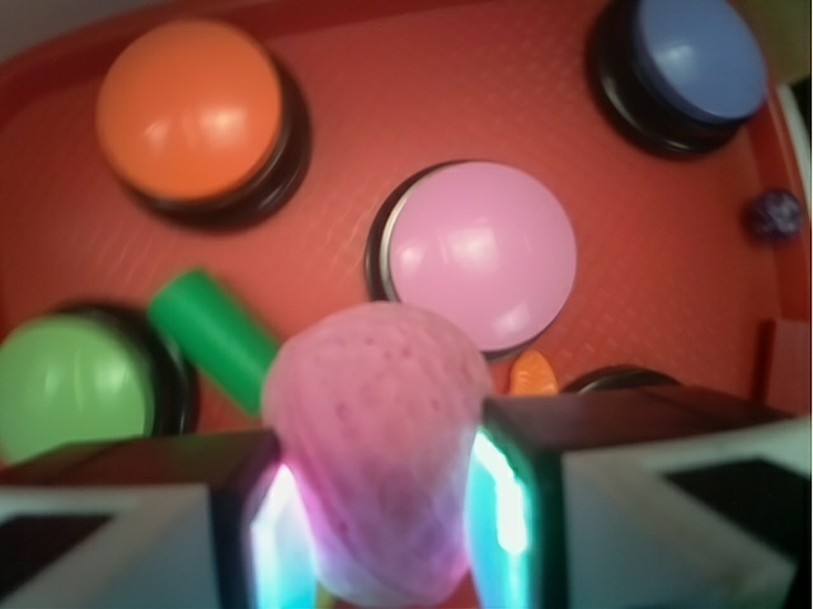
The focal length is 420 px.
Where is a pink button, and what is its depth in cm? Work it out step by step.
Pixel: (479, 251)
Edges: (398, 202), (567, 297)
Span in pixels = √((567 − 398)² + (297 − 202)²) = 194 px
Physical span ≈ 7.4 cm
Distance from the camera = focal length × physical span / span in pixels = 420 × 7.4 / 194 = 16.0 cm
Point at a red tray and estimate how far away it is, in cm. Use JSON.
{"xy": [381, 103], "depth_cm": 18.7}
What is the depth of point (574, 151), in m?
0.19
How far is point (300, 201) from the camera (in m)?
0.19
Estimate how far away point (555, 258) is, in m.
0.16
